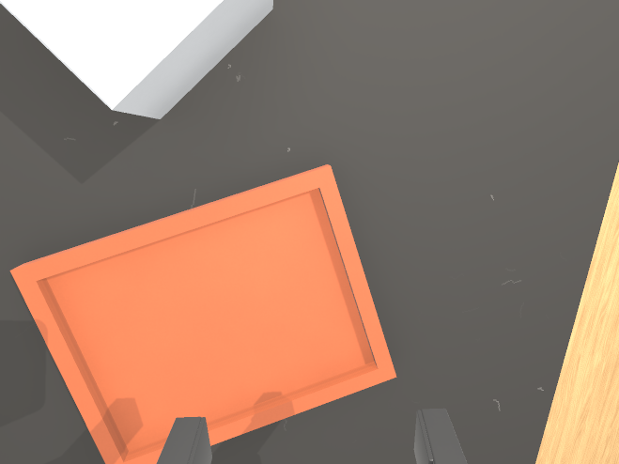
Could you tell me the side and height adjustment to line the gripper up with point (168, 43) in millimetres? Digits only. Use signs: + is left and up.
[37, 96]
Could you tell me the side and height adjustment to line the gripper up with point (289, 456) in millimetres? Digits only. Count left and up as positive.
[14, -87]
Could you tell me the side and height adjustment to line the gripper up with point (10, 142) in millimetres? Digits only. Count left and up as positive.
[116, 59]
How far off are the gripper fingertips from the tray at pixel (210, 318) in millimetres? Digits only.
90
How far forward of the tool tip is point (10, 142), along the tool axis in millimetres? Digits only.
90
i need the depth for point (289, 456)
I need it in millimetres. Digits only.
225
